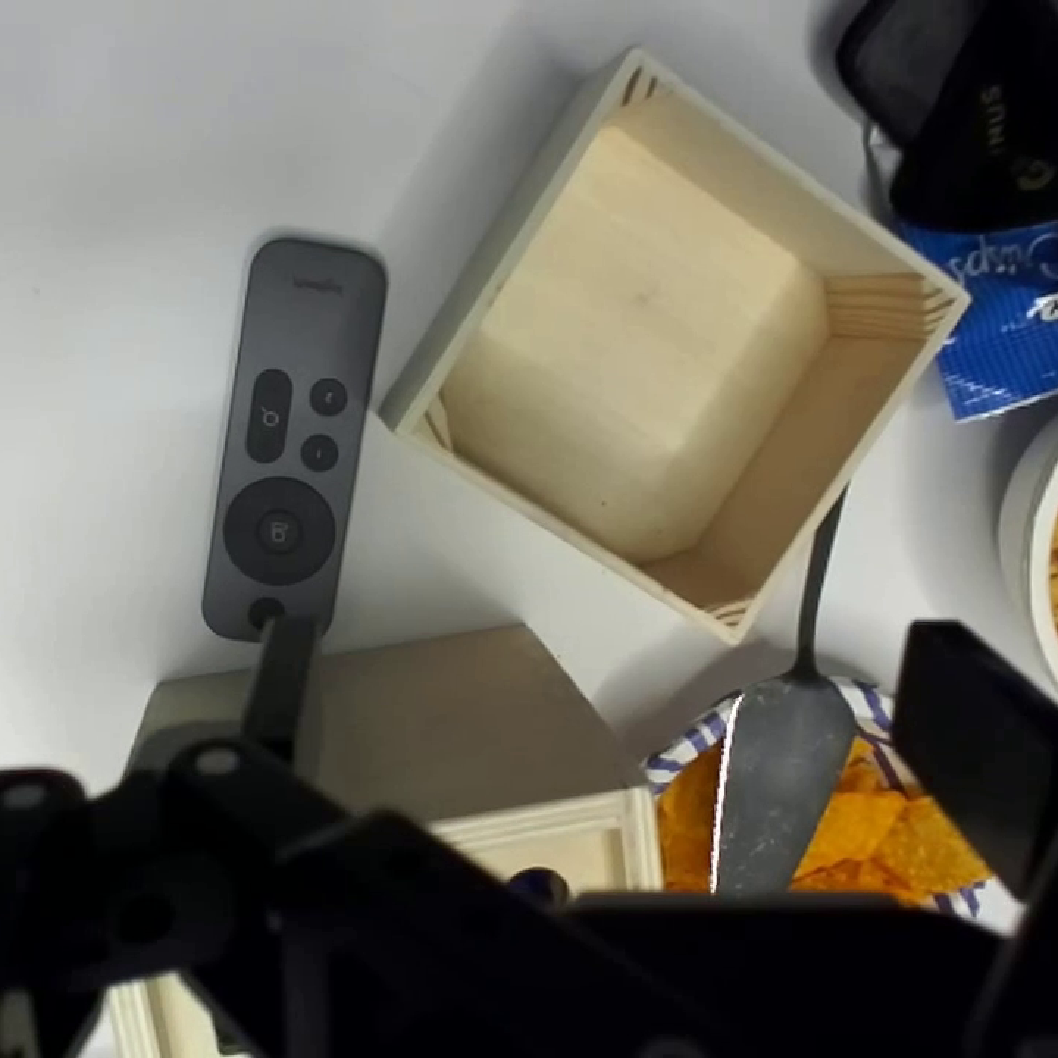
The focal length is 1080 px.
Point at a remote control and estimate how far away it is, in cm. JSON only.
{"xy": [316, 284], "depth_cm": 36.3}
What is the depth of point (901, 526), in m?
0.410
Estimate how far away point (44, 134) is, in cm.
34.9
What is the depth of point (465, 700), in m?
0.337
